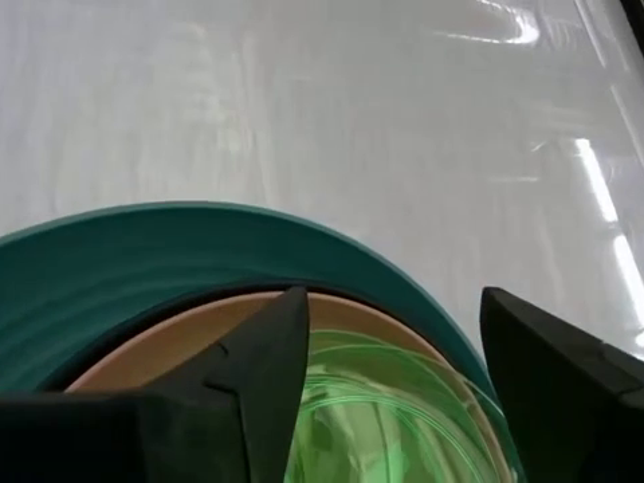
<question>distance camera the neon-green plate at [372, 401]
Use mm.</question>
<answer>About 180 millimetres</answer>
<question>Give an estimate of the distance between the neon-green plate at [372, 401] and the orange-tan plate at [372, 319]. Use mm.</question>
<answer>About 34 millimetres</answer>
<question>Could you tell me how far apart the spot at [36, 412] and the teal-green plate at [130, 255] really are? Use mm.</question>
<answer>About 134 millimetres</answer>
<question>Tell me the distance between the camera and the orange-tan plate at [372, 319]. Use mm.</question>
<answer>About 182 millimetres</answer>
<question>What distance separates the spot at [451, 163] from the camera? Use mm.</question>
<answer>About 278 millimetres</answer>
